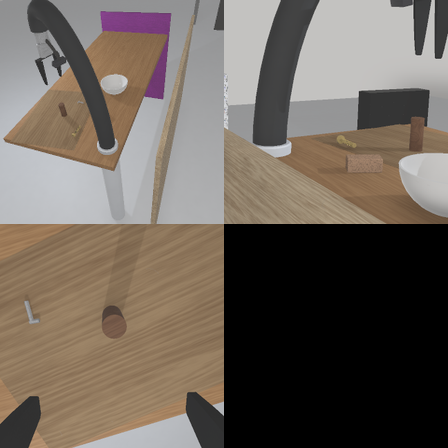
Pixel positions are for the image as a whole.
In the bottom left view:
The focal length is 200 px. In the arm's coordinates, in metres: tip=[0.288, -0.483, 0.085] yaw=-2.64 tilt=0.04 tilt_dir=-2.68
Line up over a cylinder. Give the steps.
Cylinder: at (113, 322)
Where the gripper would land: (108, 334)
Error right in the image ~ 0.007 m
Error up in the image ~ 0.015 m
Image right, in the arm's axes = (cos(yaw), sin(yaw)) = (cos(-2.64), sin(-2.64)) = (-0.877, -0.481)
Image up, in the arm's axes = (-sin(yaw), cos(yaw)) = (0.481, -0.877)
Move = error right * image right + error up * image up = 0.007 * (-0.877, -0.481) + 0.015 * (0.481, -0.877) = (0.001, -0.017) m
Goal = tip + move = (0.288, -0.483) + (0.001, -0.017) = (0.289, -0.500) m
Distance to move = sqrt(0.001**2 + (-0.017)**2) = 0.017 m
Lined up already (within 0.02 m)? 0.017 < 0.02, so yes
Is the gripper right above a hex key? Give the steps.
Hex key: at (30, 314)
Where the gripper would land: (108, 334)
Error right in the image ~ -0.110 m
Error up in the image ~ 0.014 m
Image right, in the arm's axes = (cos(yaw), sin(yaw)) = (cos(-2.64), sin(-2.64)) = (-0.877, -0.481)
Image up, in the arm's axes = (-sin(yaw), cos(yaw)) = (0.481, -0.877)
Move = error right * image right + error up * image up = -0.110 * (-0.877, -0.481) + 0.014 * (0.481, -0.877) = (0.103, 0.041) m
Goal = tip + move = (0.288, -0.483) + (0.103, 0.041) = (0.391, -0.442) m
Distance to move = sqrt(0.103**2 + 0.041**2) = 0.111 m
Lined up (within 0.02 m)? 0.111 >= 0.02, so no
